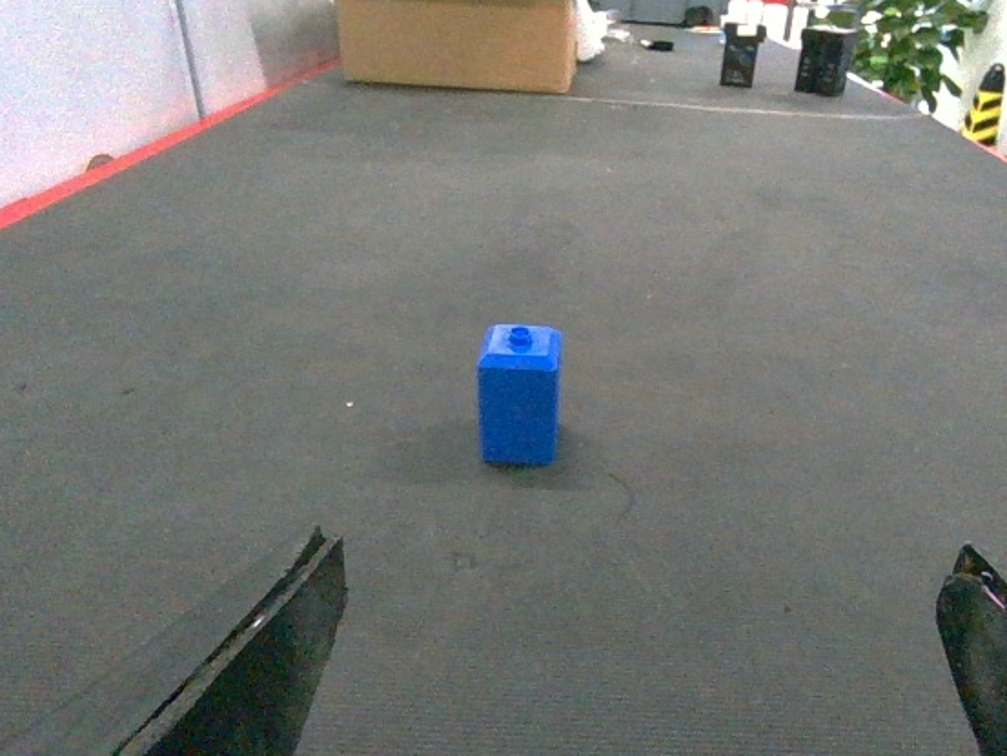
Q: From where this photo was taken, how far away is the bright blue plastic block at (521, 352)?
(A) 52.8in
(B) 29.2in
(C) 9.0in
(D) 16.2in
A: D
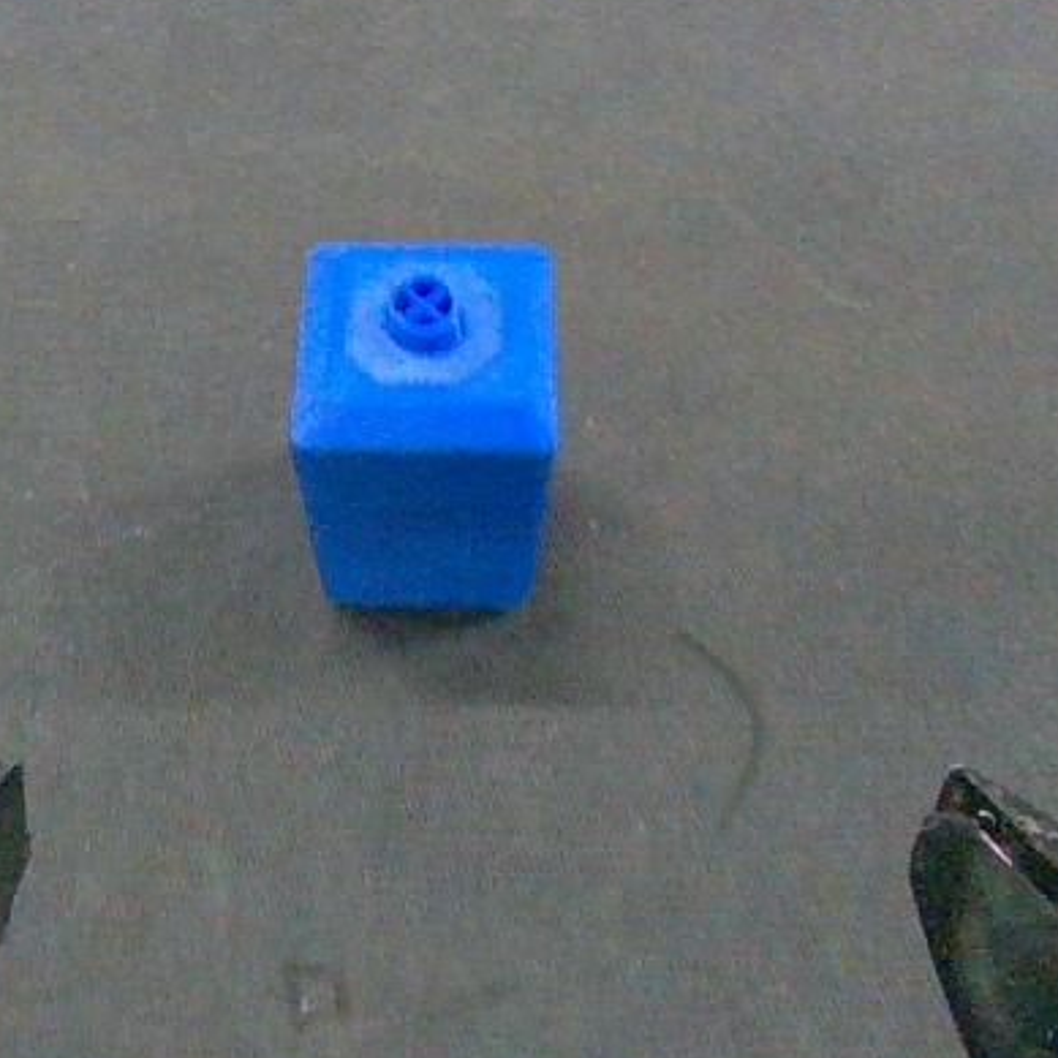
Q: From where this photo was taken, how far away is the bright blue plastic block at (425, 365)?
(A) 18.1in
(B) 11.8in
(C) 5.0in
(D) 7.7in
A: D
